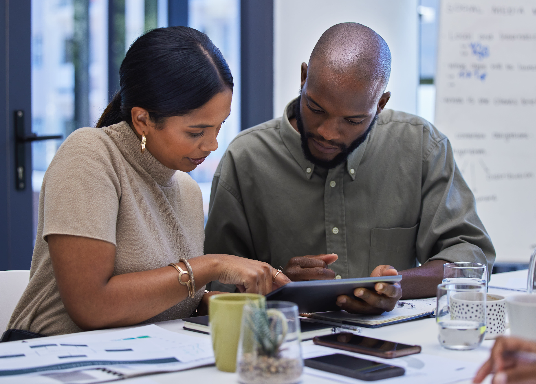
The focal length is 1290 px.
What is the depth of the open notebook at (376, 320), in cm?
205.7
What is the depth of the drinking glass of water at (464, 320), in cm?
187.4
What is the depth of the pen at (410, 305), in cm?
217.4
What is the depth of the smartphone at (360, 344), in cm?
183.6
